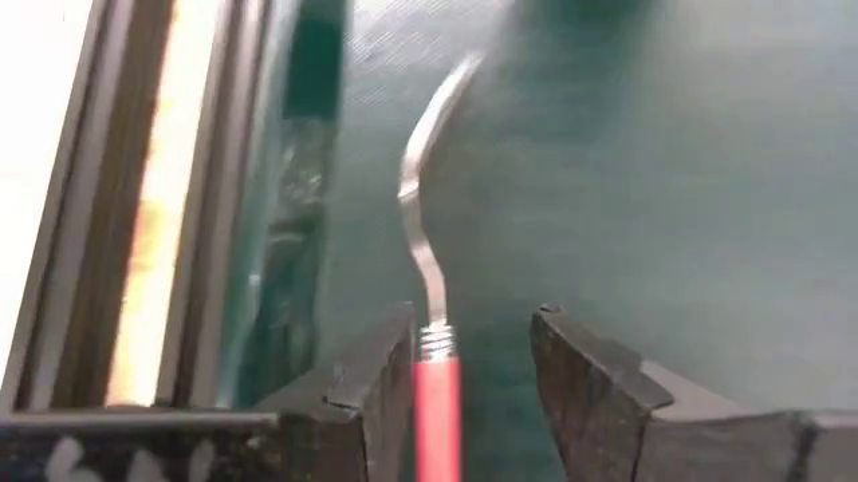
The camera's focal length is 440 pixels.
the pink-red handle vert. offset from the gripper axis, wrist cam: down 0.019 m
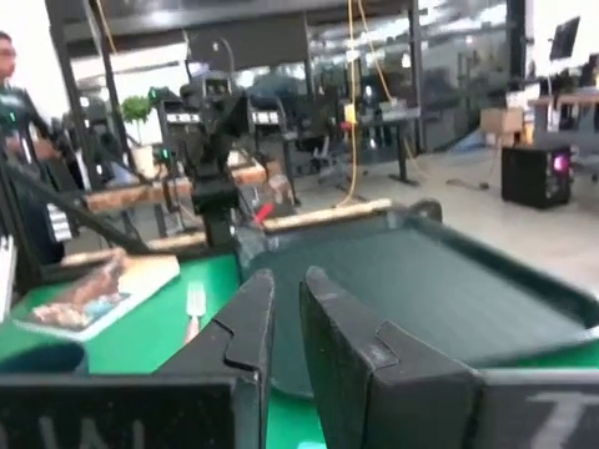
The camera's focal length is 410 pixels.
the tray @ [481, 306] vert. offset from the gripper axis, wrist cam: down 0.187 m
